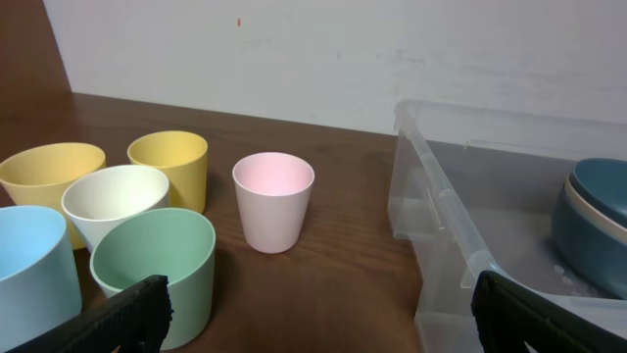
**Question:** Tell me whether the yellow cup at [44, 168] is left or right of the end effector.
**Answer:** Should be left.

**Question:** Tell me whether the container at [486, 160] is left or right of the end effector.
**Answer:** Should be right.

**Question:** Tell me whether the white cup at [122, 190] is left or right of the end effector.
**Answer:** Should be left.

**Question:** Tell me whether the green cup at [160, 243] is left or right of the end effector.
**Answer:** Should be left.

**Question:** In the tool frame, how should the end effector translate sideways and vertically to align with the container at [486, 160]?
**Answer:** To line the gripper up with the container at [486, 160] in its own frame, it should move 0.209m right and 0.080m down.

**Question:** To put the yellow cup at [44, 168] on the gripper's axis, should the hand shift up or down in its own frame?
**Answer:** It's down.

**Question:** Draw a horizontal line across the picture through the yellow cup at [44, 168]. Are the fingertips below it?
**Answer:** Yes.

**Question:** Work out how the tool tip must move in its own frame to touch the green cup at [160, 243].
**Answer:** It's 0.124m left, 0.087m down and 0.133m forward in the gripper's frame.

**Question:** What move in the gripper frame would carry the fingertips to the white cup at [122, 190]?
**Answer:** Using the gripper's own axes, the move from the fingertips to the white cup at [122, 190] is 0.178m left, 0.067m down and 0.185m forward.

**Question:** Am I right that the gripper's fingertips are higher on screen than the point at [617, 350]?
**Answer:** Yes.

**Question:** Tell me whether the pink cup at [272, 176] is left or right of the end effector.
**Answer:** Should be left.

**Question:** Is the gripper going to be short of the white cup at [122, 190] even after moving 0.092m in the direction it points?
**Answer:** Yes.

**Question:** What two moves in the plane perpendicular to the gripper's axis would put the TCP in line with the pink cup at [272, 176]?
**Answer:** The in-plane displacement from the gripper axis to the pink cup at [272, 176] amounts to 0.046m left and 0.077m down.

